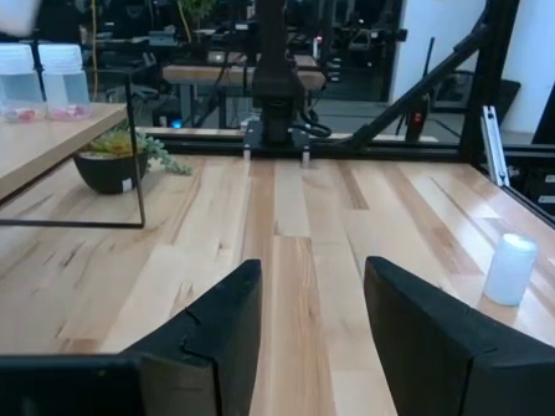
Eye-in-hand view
Operator: Depth to point (343, 93), please. (in millimeters)
Robot: 3885
Operator: Can you measure point (130, 332) to point (340, 134)? (in millimeters)
Robot: 612
Operator: From the camera's point of view, which is nearer: point (109, 262) or point (340, 134)?
Robot: point (109, 262)
Operator: Point (130, 332) or point (416, 188), which one's closer?
Robot: point (130, 332)
Operator: If I'm looking through this camera, how far away is point (498, 50)? (in millimeters)
Robot: 675
